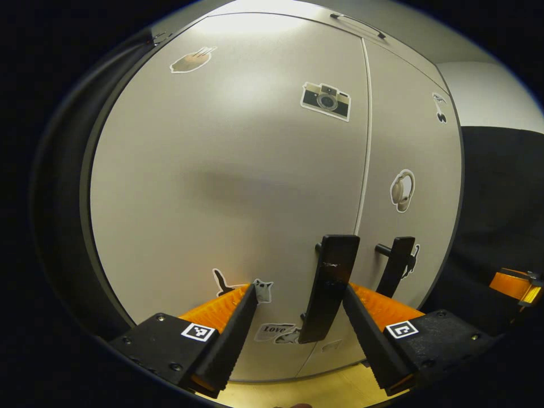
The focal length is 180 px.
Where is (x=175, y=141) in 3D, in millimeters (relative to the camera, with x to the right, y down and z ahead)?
(-71, -50, 111)

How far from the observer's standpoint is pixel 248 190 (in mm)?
125

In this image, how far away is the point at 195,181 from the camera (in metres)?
0.118

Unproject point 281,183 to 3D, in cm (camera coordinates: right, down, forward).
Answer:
(0.7, -1.7, 12.9)

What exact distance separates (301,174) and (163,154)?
0.105 meters

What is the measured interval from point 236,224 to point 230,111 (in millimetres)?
92

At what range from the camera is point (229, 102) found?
11.2 centimetres

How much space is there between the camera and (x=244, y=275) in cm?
13.4

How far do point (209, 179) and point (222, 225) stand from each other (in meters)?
0.037

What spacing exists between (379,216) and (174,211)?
0.181 metres

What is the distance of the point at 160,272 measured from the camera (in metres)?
0.122

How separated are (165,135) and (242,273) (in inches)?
5.28

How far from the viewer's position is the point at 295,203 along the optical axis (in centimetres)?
13.3

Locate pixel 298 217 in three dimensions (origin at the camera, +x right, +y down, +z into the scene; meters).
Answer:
(0.020, 0.011, 0.135)

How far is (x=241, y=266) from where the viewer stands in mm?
133

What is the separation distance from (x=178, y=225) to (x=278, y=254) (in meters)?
0.080

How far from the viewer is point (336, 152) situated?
134mm

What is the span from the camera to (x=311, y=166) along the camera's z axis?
0.431ft
